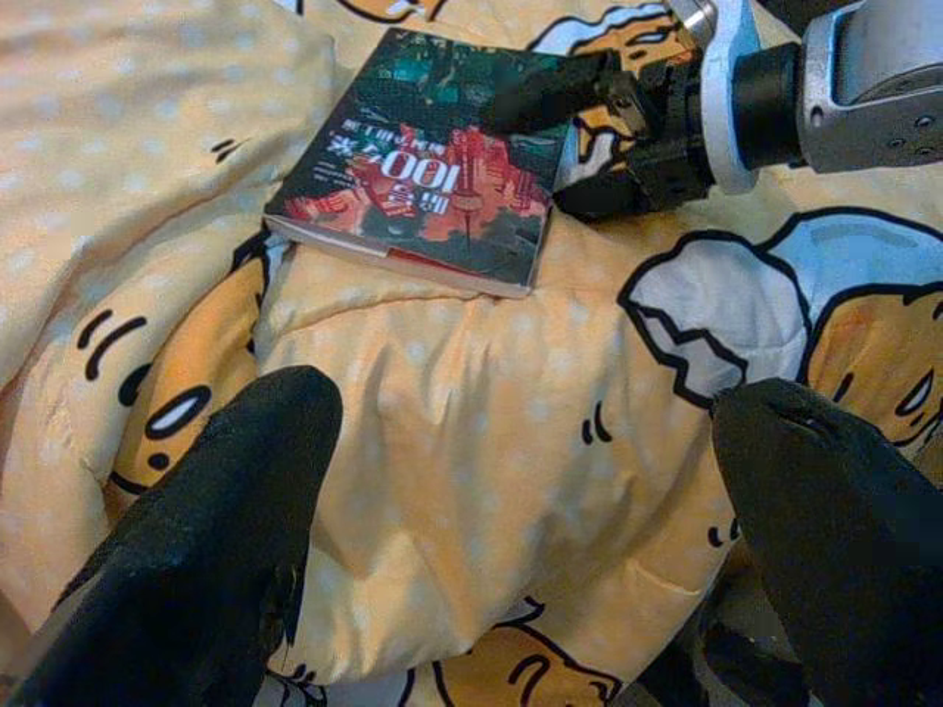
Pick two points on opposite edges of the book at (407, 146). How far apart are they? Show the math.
True span ≈ 13.3 cm
Endpoints: (322, 126), (553, 182)
Apparent span = sqrt((553 - 322)^2 + (182 - 126)^2) = 238 px
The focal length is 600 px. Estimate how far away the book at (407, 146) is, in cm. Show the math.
Depth = focal length * true span / apparent span = 600 * 13.3 / 238 = 33.5 cm
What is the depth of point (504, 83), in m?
0.374
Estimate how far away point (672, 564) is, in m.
0.366
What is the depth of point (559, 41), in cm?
40.7
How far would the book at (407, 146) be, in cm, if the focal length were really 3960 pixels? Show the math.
Depth = focal length * true span / apparent span = 3960 * 13.3 / 238 = 221.3 cm
